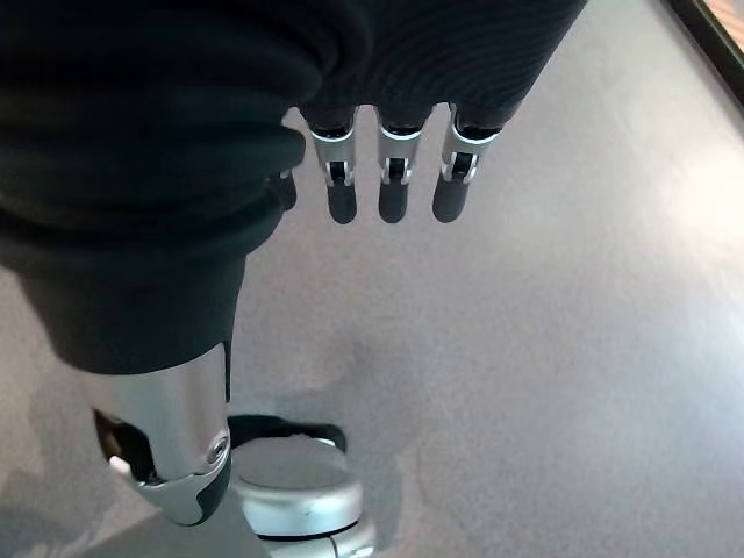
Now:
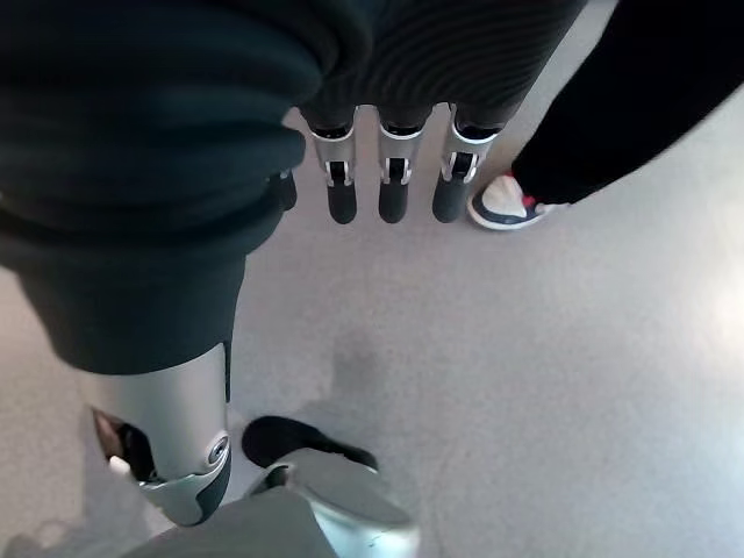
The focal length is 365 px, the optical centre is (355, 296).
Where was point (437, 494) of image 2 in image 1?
[407, 445]
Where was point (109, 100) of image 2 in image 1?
on the gripper
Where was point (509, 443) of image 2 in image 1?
[465, 380]
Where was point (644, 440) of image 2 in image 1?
[589, 344]
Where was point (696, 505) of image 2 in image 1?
[650, 392]
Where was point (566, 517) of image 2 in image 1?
[531, 434]
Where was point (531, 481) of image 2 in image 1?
[492, 409]
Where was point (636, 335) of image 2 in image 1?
[563, 249]
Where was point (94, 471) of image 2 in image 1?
[66, 513]
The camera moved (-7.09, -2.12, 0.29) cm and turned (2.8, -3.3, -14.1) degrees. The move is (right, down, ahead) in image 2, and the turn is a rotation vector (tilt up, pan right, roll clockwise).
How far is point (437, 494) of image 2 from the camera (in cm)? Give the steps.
In image 1: (407, 445)
Lens distortion: small
With the camera's turn undone = (407, 445) rotated by (-2.8, 3.3, 14.1) degrees = (388, 478)
Shift in x = 388 − 437 = -49 px
Pixels from centre = 388 − 355 = 33 px
Depth = (focal length × move right − pixels from centre × move ahead) ÷ shift = (365 × (-7.09) − 33 × 0.29) ÷ (-49) = (-2587.85 − 9.57) ÷ (-49) = -2597.42 ÷ (-49) = 53.0 cm
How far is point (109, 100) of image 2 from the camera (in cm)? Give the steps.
In image 1: it moves with the camera, so can't triangulate
Depth by eye ≈ 4.9 cm
